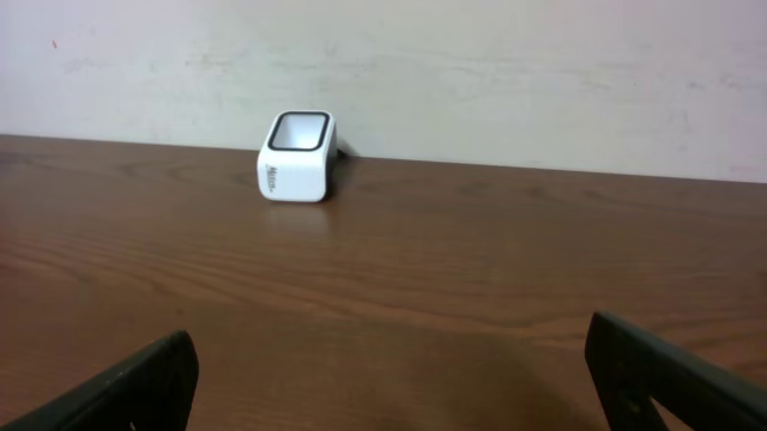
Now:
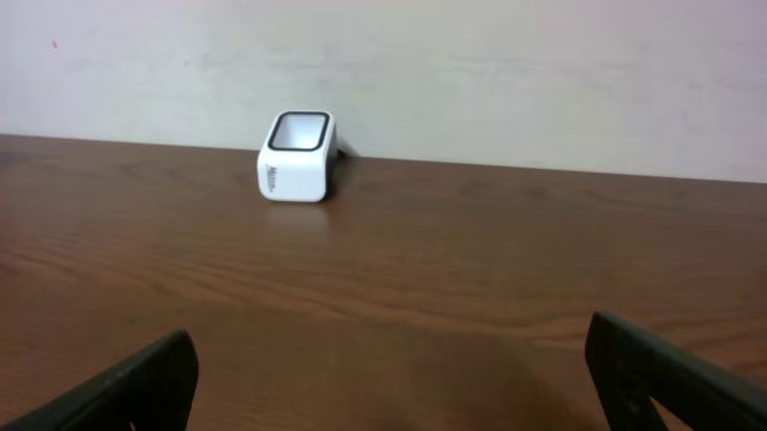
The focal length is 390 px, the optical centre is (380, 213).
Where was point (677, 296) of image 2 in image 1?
[677, 296]
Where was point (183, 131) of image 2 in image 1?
[183, 130]
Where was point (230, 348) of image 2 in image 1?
[231, 349]
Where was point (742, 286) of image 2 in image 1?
[741, 286]
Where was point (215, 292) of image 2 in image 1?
[215, 292]
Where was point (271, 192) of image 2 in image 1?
[271, 192]
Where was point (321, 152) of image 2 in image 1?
[321, 152]
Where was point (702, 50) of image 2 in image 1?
[702, 51]
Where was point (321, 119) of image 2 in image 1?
[321, 118]
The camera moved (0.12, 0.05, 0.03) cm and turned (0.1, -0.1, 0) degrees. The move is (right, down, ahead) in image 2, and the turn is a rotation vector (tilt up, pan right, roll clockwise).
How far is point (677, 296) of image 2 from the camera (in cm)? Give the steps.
In image 1: (677, 296)
Lens distortion: small
Corrected for the turn = (677, 296) rotated by (-0.1, 0.1, 0) degrees = (678, 297)
Shift in x = 678 - 677 = 1 px, too small to triangulate
Depth by eye ≈ 35.1 cm
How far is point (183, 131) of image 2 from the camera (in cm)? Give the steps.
In image 1: (183, 130)
Lens distortion: small
Corrected for the turn = (183, 130) rotated by (-0.1, 0.1, 0) degrees = (184, 131)
Shift in x = 184 - 183 = 1 px, too small to triangulate
Depth by eye ≈ 65.0 cm
